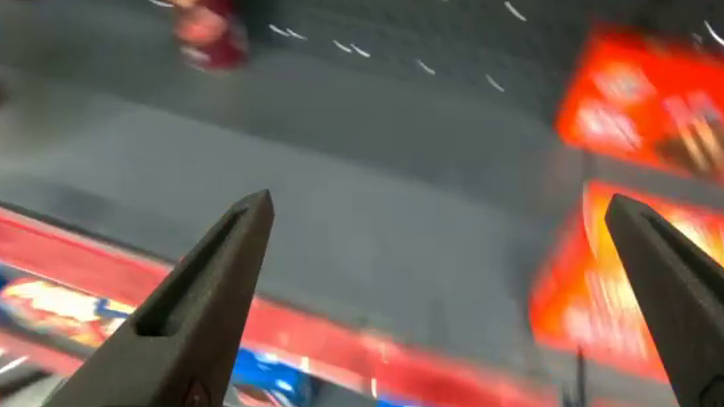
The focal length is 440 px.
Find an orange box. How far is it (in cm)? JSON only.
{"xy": [696, 113], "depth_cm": 35.6}
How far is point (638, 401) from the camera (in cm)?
25.3
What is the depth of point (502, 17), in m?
0.414
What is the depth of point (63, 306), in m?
0.610
